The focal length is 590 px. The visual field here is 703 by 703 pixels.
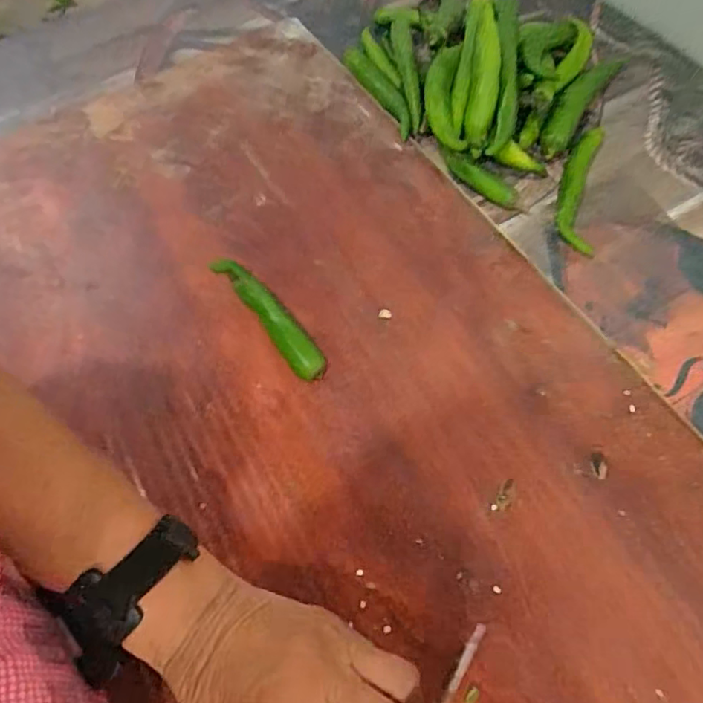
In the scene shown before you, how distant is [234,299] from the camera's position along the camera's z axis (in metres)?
0.451

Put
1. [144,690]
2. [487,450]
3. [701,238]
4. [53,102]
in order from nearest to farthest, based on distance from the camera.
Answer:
[144,690]
[487,450]
[701,238]
[53,102]

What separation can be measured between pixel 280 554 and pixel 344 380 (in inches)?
4.90

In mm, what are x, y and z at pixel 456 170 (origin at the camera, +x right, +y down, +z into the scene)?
(90, -155, 510)

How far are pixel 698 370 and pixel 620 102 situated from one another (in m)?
0.297

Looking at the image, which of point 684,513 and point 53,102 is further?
point 53,102

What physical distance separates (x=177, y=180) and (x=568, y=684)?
47.4 centimetres

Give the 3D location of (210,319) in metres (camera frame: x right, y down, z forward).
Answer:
(-0.107, -0.025, 0.451)

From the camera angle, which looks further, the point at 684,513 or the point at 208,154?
the point at 208,154

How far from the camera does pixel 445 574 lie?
34.5 centimetres

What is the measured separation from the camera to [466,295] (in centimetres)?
44.6

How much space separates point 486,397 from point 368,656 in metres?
0.185

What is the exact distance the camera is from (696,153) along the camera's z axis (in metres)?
0.526

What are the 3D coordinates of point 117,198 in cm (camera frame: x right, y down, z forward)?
(-20.5, -13.4, 52.0)

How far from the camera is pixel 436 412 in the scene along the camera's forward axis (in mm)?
398

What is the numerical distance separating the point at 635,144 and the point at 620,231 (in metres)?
0.115

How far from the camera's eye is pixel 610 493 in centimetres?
36.4

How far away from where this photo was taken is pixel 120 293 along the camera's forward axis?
0.470 meters

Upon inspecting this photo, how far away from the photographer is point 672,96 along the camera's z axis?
22.23 inches

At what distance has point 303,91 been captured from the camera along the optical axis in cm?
57.1

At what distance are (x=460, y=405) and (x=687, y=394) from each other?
0.157 m

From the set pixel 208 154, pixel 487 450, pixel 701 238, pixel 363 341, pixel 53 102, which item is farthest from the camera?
pixel 53 102
